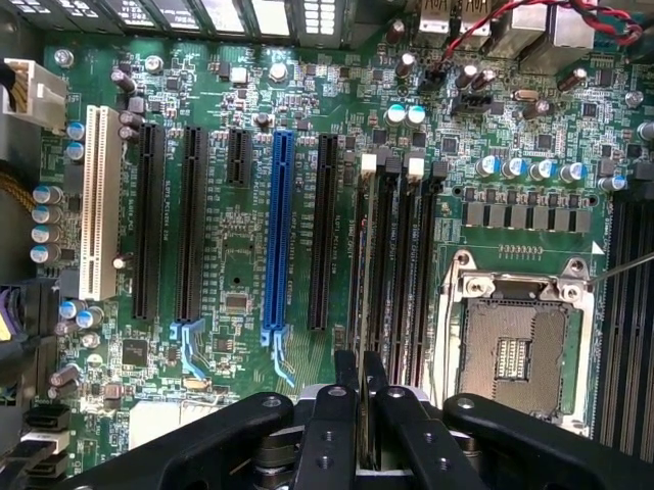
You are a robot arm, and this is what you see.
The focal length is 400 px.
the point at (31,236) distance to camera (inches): 7.4
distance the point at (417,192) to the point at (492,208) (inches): 1.4
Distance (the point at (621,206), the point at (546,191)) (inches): 1.4
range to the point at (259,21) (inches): 6.8
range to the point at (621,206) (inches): 7.4
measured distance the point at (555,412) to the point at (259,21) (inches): 9.0
